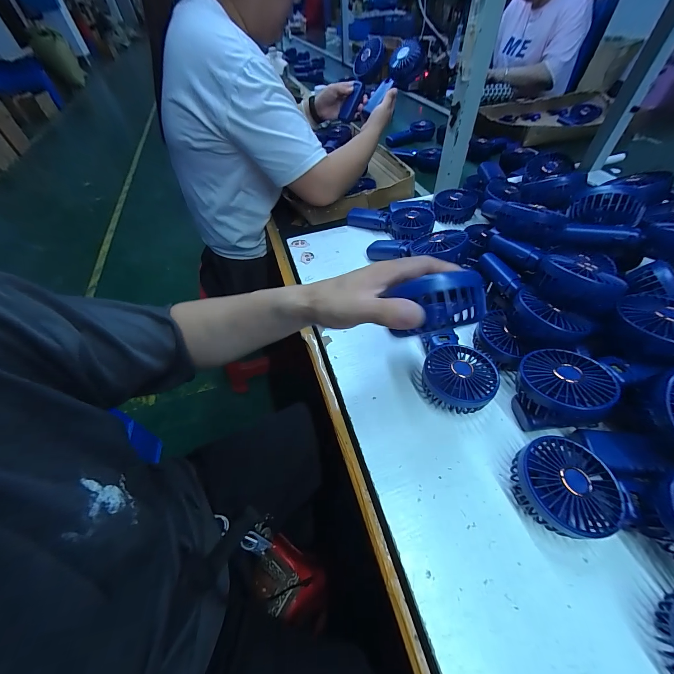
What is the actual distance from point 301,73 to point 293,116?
2041mm

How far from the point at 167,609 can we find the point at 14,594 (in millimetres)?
179

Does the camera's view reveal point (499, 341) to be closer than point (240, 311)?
No

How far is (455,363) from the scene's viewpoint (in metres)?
0.356

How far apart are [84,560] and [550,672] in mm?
375

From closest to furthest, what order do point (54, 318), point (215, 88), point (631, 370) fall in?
point (54, 318), point (631, 370), point (215, 88)

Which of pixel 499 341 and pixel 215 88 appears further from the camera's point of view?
pixel 215 88

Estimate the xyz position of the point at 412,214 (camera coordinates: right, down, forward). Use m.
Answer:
(0.152, -0.246, 0.578)

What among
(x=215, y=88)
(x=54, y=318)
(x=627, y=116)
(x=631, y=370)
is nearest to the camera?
(x=54, y=318)

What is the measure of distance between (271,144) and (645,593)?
77.2 cm

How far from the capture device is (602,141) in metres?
0.755

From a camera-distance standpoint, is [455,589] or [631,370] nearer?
[455,589]

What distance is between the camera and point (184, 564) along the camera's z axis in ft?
1.101

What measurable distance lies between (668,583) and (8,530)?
0.519m

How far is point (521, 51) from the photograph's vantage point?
5.078 feet

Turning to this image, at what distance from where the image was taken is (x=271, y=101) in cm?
52.0

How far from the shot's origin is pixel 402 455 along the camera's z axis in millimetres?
335

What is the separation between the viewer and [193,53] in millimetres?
506

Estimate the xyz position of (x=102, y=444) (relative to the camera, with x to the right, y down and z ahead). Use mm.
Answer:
(-215, 98, 264)

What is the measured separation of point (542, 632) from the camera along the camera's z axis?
0.242 meters

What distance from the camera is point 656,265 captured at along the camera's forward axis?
14.26 inches

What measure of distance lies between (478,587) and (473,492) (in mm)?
78

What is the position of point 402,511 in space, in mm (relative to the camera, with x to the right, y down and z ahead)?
(69, 182, 301)
